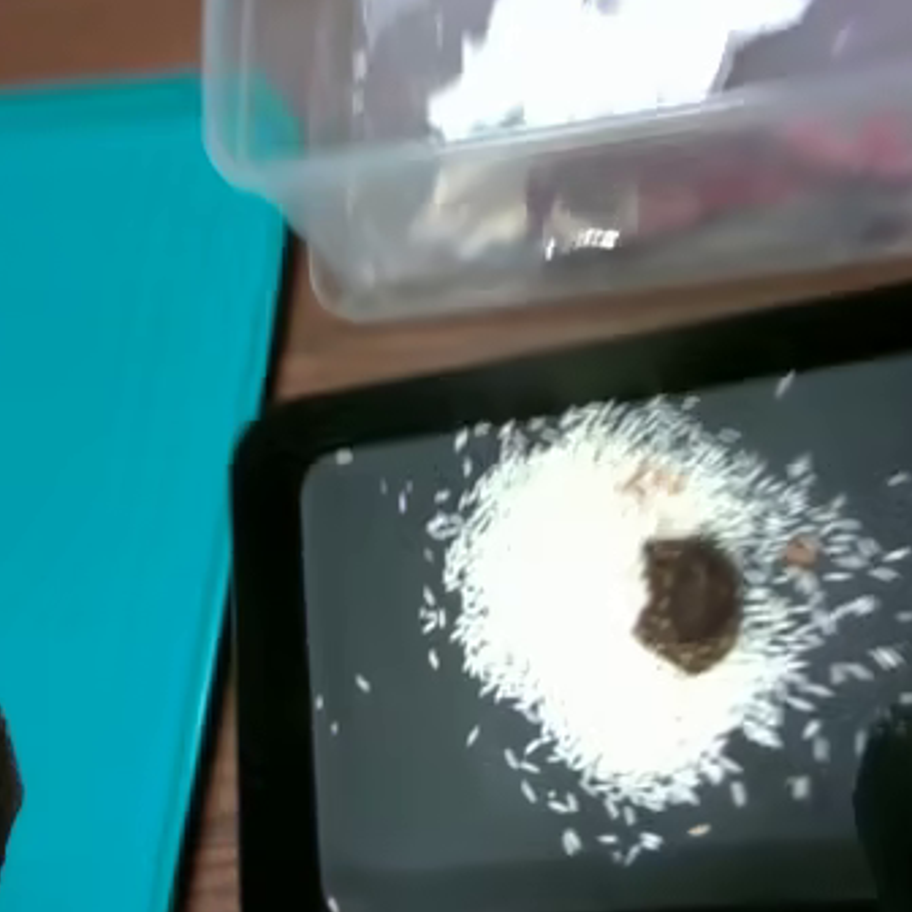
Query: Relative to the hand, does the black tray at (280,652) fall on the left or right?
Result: Hmm, left.
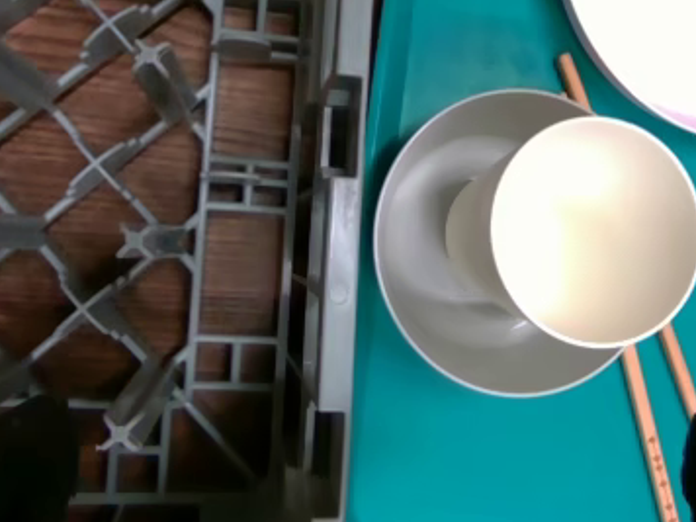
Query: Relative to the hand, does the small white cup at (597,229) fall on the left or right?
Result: Hmm, right.
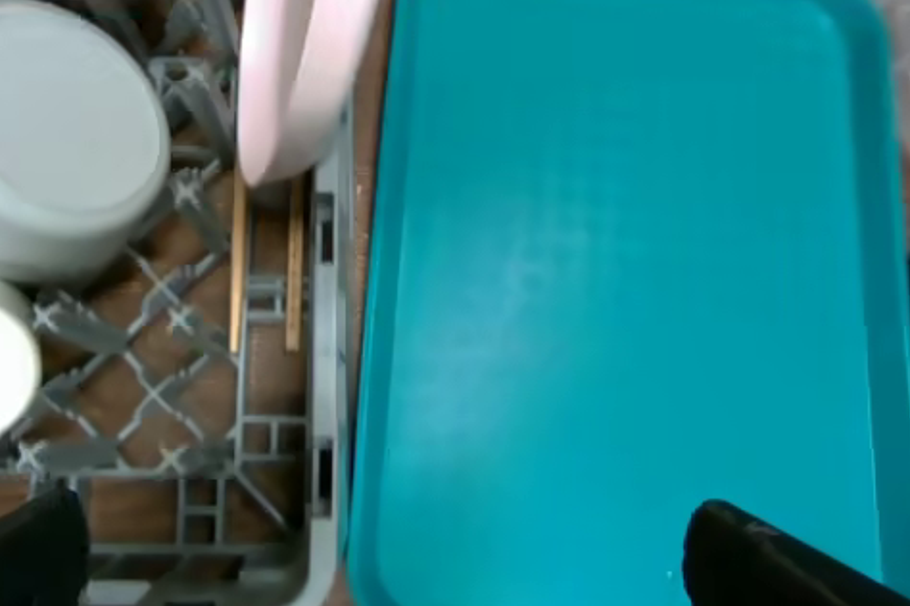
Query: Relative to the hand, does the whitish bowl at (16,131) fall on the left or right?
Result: Hmm, left.
